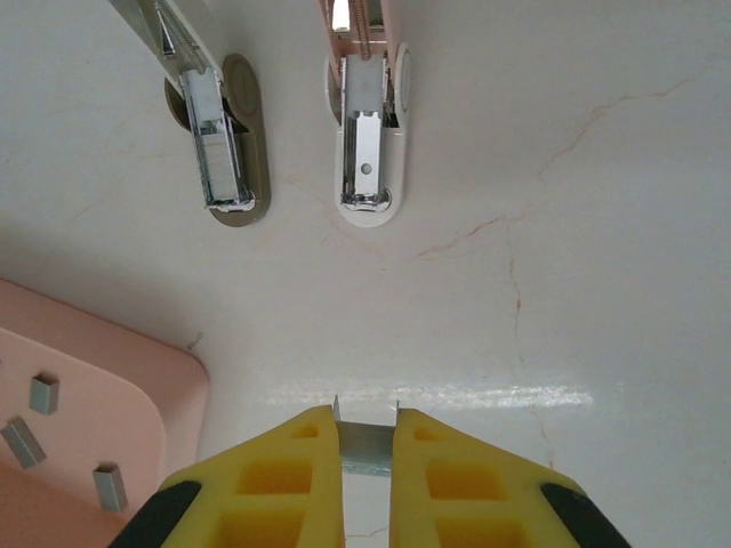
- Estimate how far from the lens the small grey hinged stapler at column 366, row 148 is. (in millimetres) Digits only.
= 164
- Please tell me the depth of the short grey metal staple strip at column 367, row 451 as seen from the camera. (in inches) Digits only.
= 3.6
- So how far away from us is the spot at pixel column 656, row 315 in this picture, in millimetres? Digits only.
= 168
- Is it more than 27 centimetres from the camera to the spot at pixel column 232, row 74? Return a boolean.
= false
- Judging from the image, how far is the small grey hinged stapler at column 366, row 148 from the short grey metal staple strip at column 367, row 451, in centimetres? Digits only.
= 11.0
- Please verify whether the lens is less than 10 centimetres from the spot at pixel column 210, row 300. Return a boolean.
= false
